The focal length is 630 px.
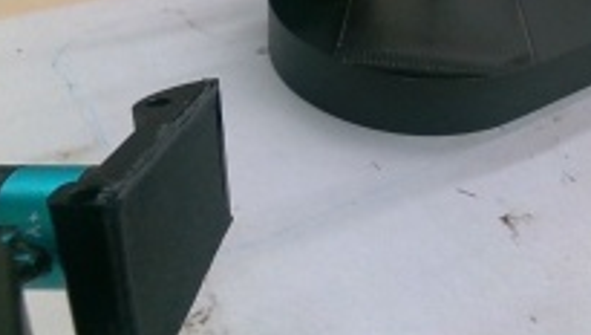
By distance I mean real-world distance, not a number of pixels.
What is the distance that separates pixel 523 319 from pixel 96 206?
0.168 meters

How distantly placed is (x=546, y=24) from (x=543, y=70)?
9.8 cm

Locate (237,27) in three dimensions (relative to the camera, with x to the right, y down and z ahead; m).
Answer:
(-0.031, -0.076, 0.344)

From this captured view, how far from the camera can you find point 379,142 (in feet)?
0.888

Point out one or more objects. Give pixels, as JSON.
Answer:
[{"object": "tray", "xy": [583, 38]}]

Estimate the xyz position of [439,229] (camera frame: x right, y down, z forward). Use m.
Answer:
(0.054, 0.023, 0.232)

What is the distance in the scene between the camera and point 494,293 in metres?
0.210

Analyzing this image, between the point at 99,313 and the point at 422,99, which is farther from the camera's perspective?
the point at 422,99

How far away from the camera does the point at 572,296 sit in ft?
0.684

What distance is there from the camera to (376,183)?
0.828 ft

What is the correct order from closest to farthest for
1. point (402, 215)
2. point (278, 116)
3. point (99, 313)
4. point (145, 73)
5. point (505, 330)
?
point (99, 313), point (505, 330), point (402, 215), point (278, 116), point (145, 73)

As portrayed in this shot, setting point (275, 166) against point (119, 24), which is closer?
point (275, 166)

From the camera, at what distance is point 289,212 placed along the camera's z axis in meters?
0.241

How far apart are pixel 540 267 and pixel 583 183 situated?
0.053 m

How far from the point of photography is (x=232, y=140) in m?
0.273

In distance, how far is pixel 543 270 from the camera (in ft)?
0.712

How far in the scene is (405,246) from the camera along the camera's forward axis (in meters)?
0.227

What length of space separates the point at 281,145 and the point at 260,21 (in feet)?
0.353
